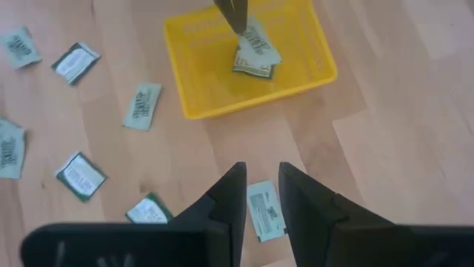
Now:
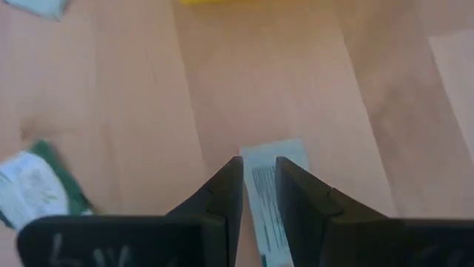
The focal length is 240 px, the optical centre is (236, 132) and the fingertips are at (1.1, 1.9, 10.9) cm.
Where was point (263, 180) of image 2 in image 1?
[258, 204]
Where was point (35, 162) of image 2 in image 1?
[151, 203]
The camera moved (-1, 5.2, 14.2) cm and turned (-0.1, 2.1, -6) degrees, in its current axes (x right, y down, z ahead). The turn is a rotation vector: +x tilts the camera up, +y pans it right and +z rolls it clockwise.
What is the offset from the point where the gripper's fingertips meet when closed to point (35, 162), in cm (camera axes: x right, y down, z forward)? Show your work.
In image 1: (151, 203)
Lens distortion: small
With the camera's turn undone = (151, 203) rotated by (0.1, -2.1, 6) degrees = (134, 194)
Disparity in x = 134 − 35 = 99 px
Pixels from centre = 134 − 236 = -102 px
Depth = (focal length × move right − pixels from centre × move ahead) / disparity = (240 × (-1) − (-102) × 14.2) / 99 = (-240 − (-1448.4)) / 99 = 1208.4 / 99 = 12.2 cm
Right of the camera ≈ -10.4 cm
Down from the camera ≈ 1.5 cm
From the fingertips = (right, down, depth) − fingertips = (-10.4, 1.5, 12.2) − (1.1, 1.9, 10.9) = (-11.5, -0.4, 1.3) cm
Would the fingertips close on that exact spot? no
